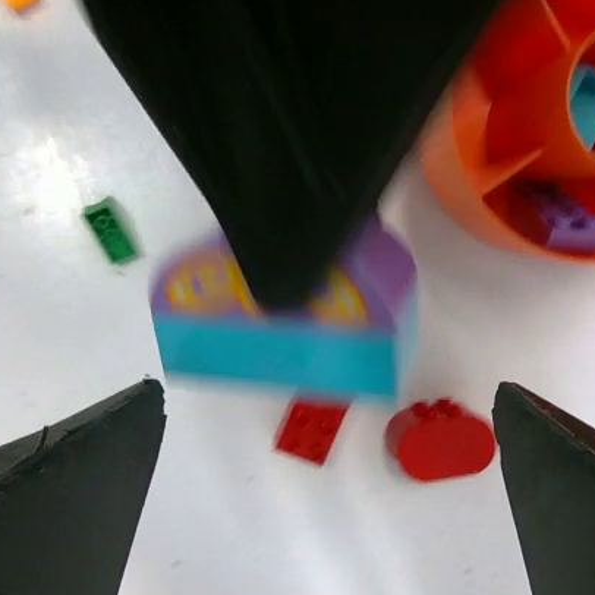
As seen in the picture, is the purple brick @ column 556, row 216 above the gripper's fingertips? Yes
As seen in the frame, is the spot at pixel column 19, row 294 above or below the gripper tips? Above
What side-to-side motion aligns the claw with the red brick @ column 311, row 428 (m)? Left: 0.017 m
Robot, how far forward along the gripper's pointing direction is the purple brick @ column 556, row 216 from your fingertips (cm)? 14.7 cm
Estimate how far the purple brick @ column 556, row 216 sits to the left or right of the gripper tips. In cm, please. Right: 11.0 cm
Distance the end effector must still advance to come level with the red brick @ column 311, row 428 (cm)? 8.9 cm
